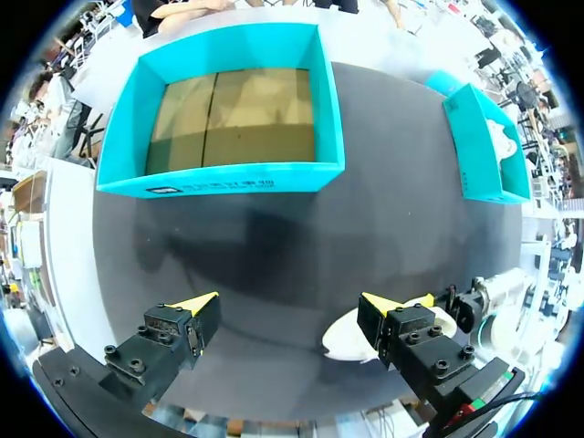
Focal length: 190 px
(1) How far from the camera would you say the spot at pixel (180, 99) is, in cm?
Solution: 31.8 cm
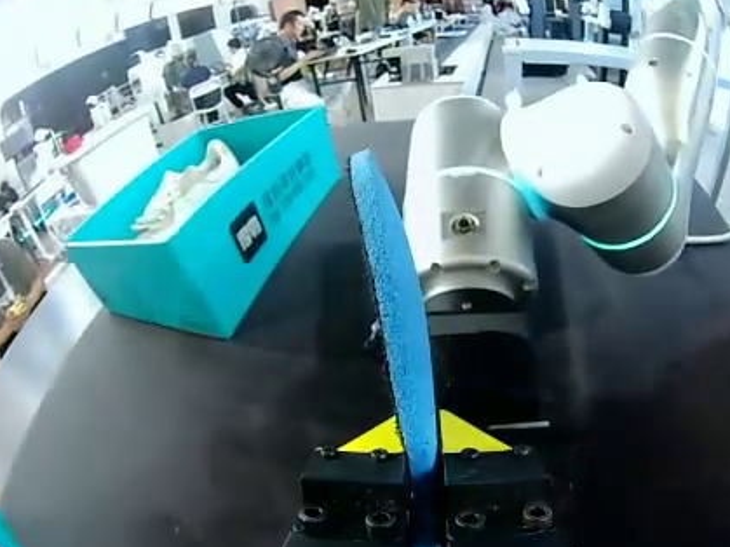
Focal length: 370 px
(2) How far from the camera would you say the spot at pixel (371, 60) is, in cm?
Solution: 270.3 cm
